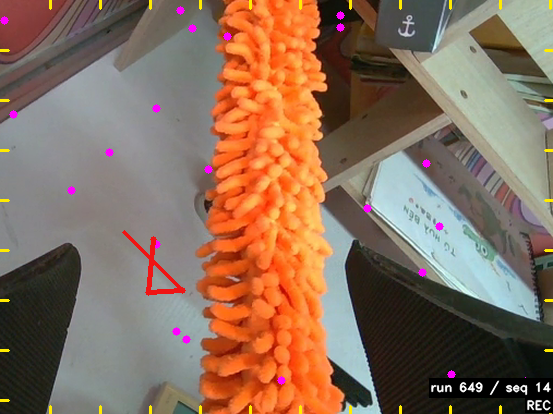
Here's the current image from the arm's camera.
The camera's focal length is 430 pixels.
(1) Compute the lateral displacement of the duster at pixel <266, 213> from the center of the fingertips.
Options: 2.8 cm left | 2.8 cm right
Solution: 2.8 cm right
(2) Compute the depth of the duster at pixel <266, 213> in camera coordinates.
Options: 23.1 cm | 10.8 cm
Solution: 23.1 cm
